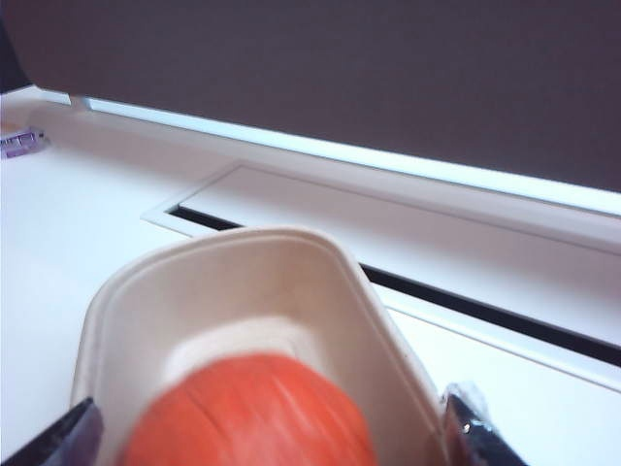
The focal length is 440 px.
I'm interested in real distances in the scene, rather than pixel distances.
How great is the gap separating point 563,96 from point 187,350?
259 millimetres

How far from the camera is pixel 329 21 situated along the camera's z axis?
1.053 feet

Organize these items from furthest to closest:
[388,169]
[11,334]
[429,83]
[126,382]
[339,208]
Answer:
[388,169] > [339,208] > [429,83] > [11,334] > [126,382]

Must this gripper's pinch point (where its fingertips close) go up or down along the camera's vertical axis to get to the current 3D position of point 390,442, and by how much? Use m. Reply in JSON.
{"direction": "down", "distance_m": 0.038}

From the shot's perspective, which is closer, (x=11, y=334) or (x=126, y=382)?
(x=126, y=382)

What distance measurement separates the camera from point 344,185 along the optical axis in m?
0.365

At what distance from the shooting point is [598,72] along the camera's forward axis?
0.250m

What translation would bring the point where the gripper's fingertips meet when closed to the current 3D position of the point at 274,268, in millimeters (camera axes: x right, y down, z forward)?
(-13, -18, 133)

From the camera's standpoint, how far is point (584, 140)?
0.275 m

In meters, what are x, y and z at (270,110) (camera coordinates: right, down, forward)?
(-0.042, -0.110, 0.401)

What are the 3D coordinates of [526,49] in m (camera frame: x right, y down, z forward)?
(0.125, -0.108, 0.264)

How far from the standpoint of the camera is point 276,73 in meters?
0.373

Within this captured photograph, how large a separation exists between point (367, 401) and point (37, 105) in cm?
64.7

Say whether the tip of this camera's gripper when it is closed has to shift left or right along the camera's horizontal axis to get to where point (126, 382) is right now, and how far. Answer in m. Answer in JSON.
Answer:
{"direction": "left", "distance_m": 0.066}

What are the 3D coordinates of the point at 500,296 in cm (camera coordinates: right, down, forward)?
(10.2, 3.6, 24.5)

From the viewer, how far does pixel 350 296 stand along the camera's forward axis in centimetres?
19.6

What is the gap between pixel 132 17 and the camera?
1.403 ft

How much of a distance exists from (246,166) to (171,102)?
13.3 centimetres

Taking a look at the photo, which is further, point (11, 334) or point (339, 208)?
point (339, 208)

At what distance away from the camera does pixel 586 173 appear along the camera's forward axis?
28.6 centimetres

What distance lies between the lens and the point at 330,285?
0.695 feet

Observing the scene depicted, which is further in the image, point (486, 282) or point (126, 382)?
point (486, 282)

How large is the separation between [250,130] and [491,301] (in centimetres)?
30.5

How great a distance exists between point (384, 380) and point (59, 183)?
1.184 feet

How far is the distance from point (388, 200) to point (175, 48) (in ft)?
0.833

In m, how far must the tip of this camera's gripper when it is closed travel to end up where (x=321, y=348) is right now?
0.121

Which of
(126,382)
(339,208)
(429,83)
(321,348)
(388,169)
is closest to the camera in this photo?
(126,382)
